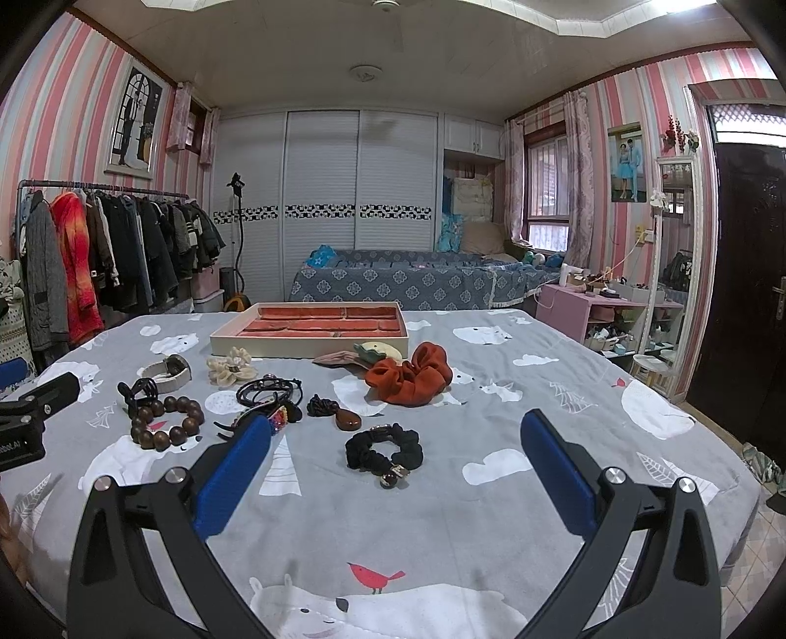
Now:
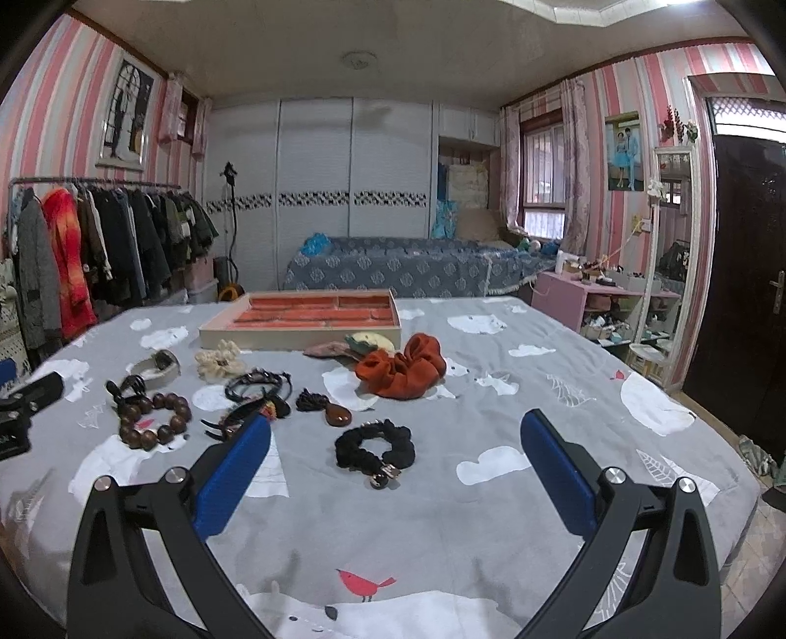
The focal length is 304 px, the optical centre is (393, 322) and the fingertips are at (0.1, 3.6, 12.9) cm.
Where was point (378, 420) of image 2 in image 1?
[388, 424]
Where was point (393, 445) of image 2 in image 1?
[402, 448]
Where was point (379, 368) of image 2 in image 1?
[388, 375]
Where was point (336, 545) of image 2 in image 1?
[345, 542]
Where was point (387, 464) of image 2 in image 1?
[396, 464]
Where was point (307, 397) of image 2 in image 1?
[317, 403]
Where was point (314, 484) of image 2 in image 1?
[324, 484]
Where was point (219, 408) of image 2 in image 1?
[231, 411]
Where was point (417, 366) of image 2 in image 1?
[425, 374]
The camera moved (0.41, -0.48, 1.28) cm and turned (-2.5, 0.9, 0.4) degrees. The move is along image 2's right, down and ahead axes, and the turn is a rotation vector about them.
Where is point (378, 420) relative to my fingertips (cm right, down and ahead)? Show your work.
Same point in image 1: (388, 424)
Lens distortion: small
Without the rotation = (388, 424) rotated by (2.5, -0.9, -0.4) degrees = (384, 410)
Parallax in y = 410 - 420 = -10 px
Pixels from centre = 410 - 322 = 88 px
Depth = (focal length * move down - pixels from centre * move ahead) / parallax = (304 * (-0.48) - 88 * 1.28) / (-10) = (-145.92 - 112.64) / (-10) = -258.56 / (-10) = 25.9 cm
Right of the camera: about -1.3 cm
Down from the camera: about 8.7 cm
From the fingertips = (right, down, depth) - fingertips = (-1.3, 8.7, 25.9) - (0.1, 3.6, 12.9) = (-1.4, 5.1, 13.0) cm
Between the fingers? no
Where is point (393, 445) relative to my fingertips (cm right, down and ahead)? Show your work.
Same point in image 1: (402, 448)
Lens distortion: small
Without the rotation = (402, 448) rotated by (2.5, -0.9, -0.4) degrees = (398, 433)
Parallax in y = 433 - 445 = -12 px
Pixels from centre = 433 - 322 = 111 px
Depth = (focal length * move down - pixels from centre * move ahead) / parallax = (304 * (-0.48) - 111 * 1.28) / (-12) = (-145.92 - 142.08) / (-12) = -288 / (-12) = 24.0 cm
Right of the camera: about 0.0 cm
Down from the camera: about 10.3 cm
From the fingertips = (right, down, depth) - fingertips = (0.0, 10.3, 24.0) - (0.1, 3.6, 12.9) = (-0.1, 6.7, 11.1) cm
Between the fingers? no
